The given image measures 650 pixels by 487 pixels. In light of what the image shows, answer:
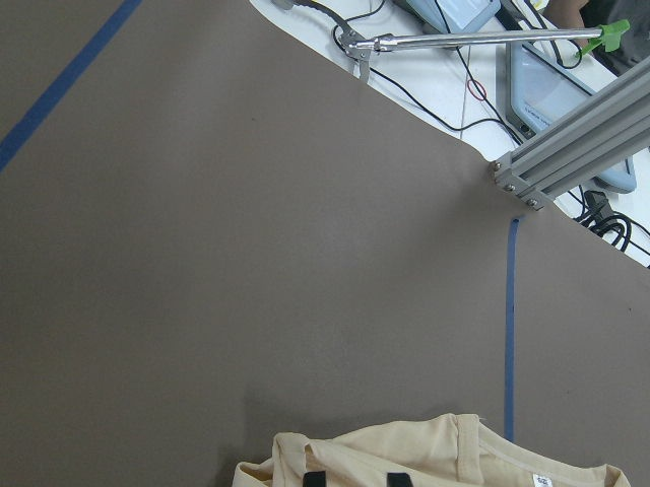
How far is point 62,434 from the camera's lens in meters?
0.233

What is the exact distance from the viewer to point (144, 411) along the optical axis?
254 mm

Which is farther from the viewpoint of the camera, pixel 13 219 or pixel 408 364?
pixel 408 364

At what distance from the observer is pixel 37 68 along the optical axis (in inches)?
11.95

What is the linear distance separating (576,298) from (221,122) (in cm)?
39.3

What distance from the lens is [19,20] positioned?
31.1cm

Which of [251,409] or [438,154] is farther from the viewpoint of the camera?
[438,154]

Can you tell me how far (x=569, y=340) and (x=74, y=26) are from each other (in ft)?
1.628

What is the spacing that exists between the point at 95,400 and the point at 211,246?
0.114 m

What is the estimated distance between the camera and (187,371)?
274 mm

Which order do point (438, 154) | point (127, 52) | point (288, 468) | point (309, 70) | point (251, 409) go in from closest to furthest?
1. point (288, 468)
2. point (251, 409)
3. point (127, 52)
4. point (309, 70)
5. point (438, 154)

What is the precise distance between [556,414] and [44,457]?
38.3cm

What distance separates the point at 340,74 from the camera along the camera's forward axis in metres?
0.451

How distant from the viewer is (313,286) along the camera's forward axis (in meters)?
0.339

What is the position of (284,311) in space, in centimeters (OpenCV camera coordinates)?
(-2.8, 4.5, 32.0)

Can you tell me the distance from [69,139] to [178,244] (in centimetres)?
9.3

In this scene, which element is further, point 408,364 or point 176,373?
point 408,364

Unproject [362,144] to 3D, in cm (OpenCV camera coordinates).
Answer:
(3.3, -9.2, 42.5)

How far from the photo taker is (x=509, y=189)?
1.615ft

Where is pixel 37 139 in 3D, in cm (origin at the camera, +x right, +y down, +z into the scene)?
(-17.5, -6.5, 28.5)

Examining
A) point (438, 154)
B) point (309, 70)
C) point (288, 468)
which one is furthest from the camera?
point (438, 154)

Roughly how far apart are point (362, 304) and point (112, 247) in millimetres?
176

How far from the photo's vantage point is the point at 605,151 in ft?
1.407
